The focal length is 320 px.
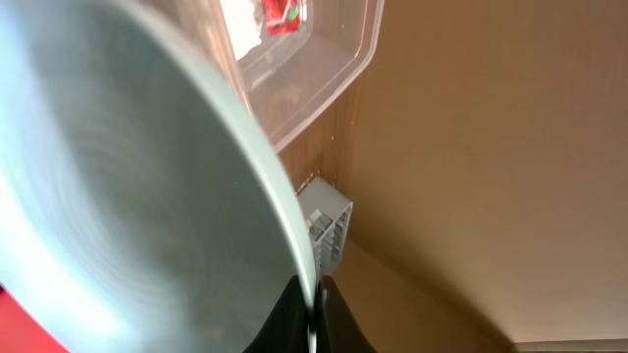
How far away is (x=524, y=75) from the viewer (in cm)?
44.2

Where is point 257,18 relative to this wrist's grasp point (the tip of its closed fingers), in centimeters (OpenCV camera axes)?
(-5.3, -18.5, 20.5)

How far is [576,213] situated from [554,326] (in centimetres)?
44.1

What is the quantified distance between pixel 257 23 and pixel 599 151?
492 mm

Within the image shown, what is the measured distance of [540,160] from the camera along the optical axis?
51.3cm

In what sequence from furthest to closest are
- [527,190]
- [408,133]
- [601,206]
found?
[408,133], [527,190], [601,206]

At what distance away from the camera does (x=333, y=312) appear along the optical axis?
6.8 centimetres

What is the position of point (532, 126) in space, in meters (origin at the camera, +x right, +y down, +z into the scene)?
(0.335, -0.078, 0.486)

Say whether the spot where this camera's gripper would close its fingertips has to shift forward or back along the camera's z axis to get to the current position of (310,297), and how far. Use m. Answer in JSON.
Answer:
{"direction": "back", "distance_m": 0.017}

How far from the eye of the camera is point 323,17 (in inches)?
14.65

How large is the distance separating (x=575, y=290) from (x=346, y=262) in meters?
0.59

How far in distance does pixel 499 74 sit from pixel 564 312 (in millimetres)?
616

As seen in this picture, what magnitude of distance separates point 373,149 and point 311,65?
1.477 ft

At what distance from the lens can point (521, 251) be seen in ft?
2.20

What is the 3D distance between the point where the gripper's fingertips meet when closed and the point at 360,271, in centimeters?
98.4

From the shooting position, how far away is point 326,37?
1.225 feet

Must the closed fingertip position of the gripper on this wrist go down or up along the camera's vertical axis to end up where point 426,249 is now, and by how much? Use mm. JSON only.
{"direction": "down", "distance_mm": 169}

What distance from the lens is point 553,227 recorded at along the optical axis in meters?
0.58

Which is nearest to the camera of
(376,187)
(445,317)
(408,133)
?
(408,133)

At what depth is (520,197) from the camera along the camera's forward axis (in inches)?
23.01

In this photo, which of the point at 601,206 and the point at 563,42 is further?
the point at 601,206

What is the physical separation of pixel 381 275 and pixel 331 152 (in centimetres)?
49.4

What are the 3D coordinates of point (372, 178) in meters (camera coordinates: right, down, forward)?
(0.152, 0.004, 0.848)

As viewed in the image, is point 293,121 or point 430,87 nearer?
point 293,121

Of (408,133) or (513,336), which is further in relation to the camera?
(513,336)

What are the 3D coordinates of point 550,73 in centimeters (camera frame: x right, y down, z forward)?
(31.3, -13.9, 41.8)

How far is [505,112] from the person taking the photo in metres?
0.50
